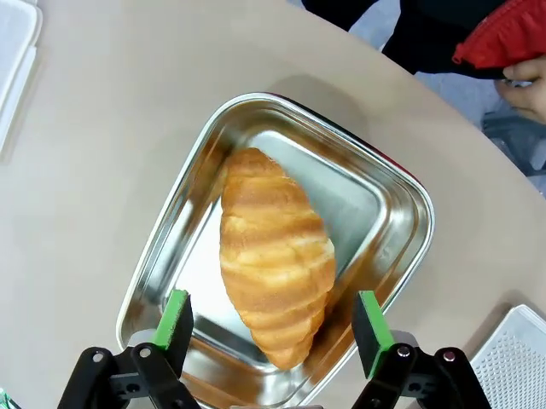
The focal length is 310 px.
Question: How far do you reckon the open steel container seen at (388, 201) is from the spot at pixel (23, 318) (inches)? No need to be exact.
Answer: 15 in

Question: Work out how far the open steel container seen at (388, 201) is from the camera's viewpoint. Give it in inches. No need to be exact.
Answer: 7 in

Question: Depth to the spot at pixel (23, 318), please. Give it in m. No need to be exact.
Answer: 0.24 m

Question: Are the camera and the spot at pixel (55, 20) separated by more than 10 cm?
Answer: Yes

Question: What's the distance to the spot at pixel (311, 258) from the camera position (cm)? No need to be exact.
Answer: 17 cm

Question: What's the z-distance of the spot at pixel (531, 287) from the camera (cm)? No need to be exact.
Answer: 20 cm

